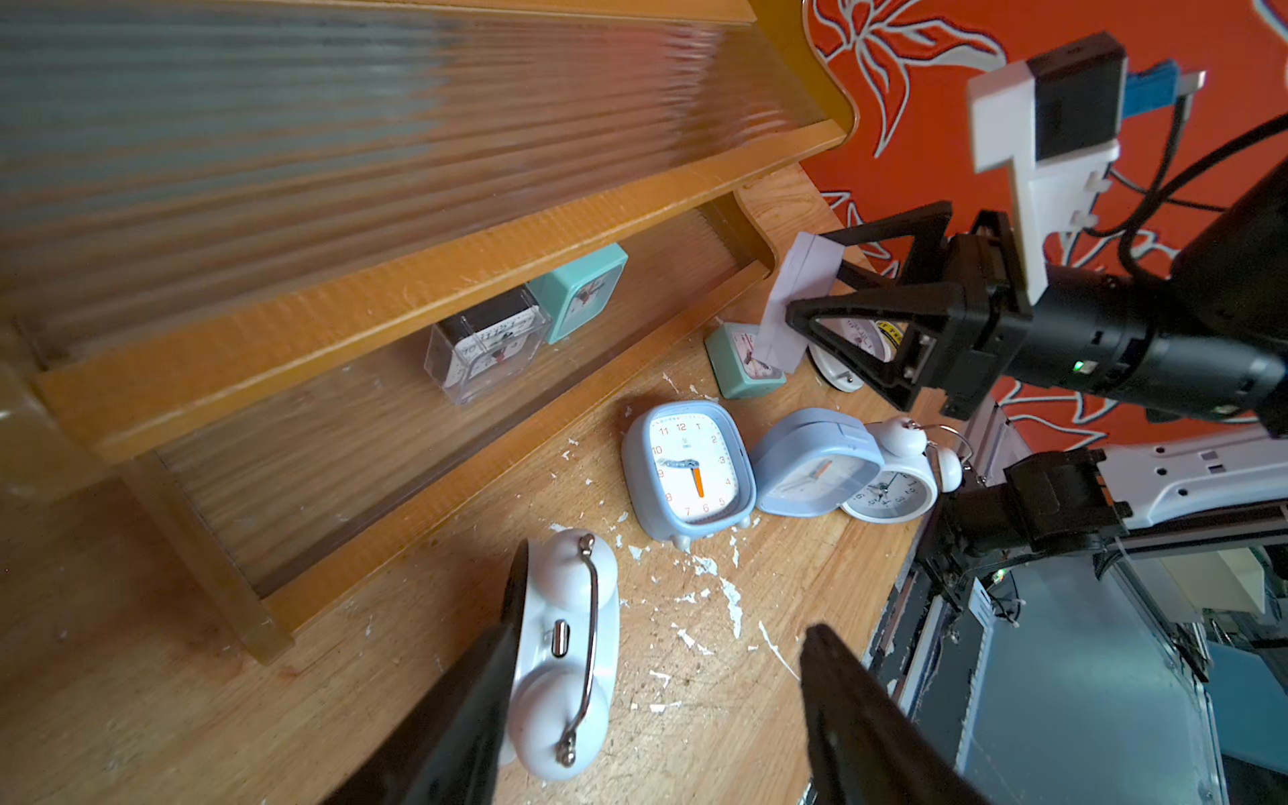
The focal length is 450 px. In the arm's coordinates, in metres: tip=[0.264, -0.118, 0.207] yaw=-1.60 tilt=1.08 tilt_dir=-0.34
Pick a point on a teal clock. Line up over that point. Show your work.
Teal clock: at (574, 292)
Going straight down, the gripper lands at: (474, 659)
Error right in the picture: about 0.013 m
Error up in the picture: about 0.185 m
Picture right, in the arm's axes = (cos(yaw), sin(yaw)) = (cos(-1.60), sin(-1.60)) = (-0.029, -1.000)
Picture up, in the arm's axes = (-sin(yaw), cos(yaw)) = (1.000, -0.029)
Move = error right * picture right + error up * picture up = 0.013 * (-0.029, -1.000) + 0.185 * (1.000, -0.029) = (0.185, -0.018) m
New position = tip + move = (0.264, -0.118) + (0.185, -0.018) = (0.449, -0.136) m
Length of the move = sqrt(0.185^2 + (-0.018)^2) = 0.186 m
Lined up before the move (within 0.02 m)? 0.186 >= 0.02, so no
